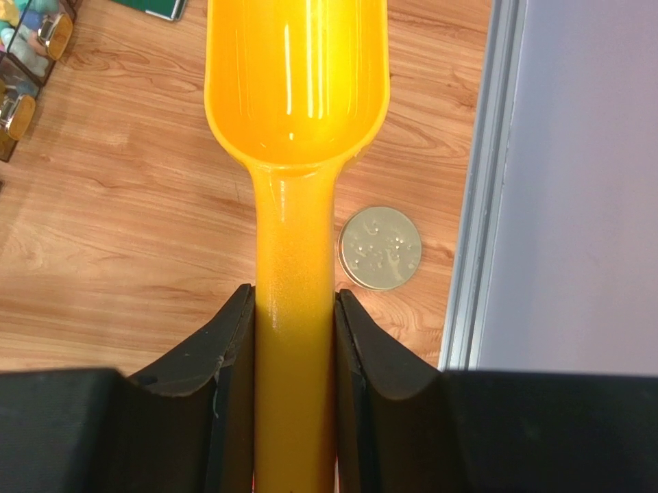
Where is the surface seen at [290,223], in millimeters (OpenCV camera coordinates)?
(-11, -6, 119)

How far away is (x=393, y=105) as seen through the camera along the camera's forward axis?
47.2cm

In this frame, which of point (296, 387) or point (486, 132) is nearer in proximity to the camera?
point (296, 387)

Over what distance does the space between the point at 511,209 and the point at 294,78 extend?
445 mm

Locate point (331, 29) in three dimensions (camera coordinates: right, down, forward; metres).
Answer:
(0.001, -0.069, 0.139)

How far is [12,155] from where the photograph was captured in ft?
1.256

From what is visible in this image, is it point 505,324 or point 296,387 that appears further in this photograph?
point 505,324

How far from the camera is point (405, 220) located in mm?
452

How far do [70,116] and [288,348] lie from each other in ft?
1.295

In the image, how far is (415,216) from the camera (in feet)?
1.530

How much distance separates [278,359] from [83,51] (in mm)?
425

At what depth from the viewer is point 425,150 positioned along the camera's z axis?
47.6 cm

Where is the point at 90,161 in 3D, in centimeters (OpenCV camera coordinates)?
(-22.4, -7.9, 39.8)

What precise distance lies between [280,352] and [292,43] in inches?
3.74

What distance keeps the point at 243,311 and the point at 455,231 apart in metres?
0.395

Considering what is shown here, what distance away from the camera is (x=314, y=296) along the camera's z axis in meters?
0.117

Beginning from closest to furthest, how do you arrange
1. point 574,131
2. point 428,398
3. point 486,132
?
point 428,398, point 574,131, point 486,132

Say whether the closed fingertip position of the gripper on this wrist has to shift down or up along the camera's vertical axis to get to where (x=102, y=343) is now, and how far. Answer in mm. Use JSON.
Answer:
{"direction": "down", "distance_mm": 71}

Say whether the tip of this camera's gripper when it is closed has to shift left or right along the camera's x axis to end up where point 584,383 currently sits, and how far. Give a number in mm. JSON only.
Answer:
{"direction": "right", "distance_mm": 30}

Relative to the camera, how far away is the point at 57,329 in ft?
1.243

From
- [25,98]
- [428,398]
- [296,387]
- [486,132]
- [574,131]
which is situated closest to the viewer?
[428,398]

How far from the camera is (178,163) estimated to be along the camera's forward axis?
1.366 ft

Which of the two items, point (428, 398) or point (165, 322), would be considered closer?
point (428, 398)

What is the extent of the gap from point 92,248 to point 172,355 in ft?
1.178

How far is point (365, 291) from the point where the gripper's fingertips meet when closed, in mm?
302

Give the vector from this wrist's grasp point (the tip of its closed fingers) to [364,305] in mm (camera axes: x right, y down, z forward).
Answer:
(46, 42, 296)

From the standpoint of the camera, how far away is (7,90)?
1.130 feet
